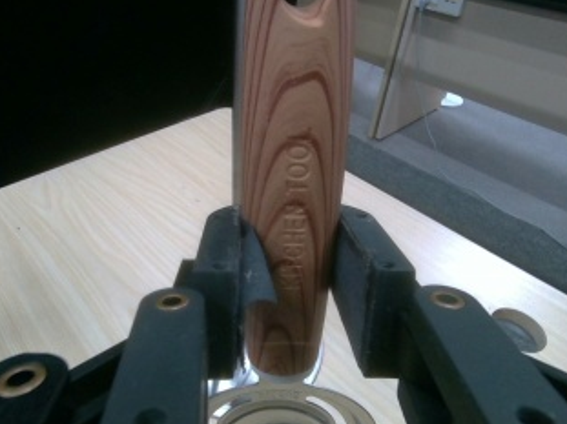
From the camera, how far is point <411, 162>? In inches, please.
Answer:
81.5 in.
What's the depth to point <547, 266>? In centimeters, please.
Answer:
161.7 cm.
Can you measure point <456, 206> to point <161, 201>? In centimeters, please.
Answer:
163.2 cm.
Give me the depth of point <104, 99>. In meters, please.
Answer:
1.220 m.
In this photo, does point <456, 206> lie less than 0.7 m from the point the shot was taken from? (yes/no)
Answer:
No.
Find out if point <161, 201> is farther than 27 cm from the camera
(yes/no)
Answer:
Yes.
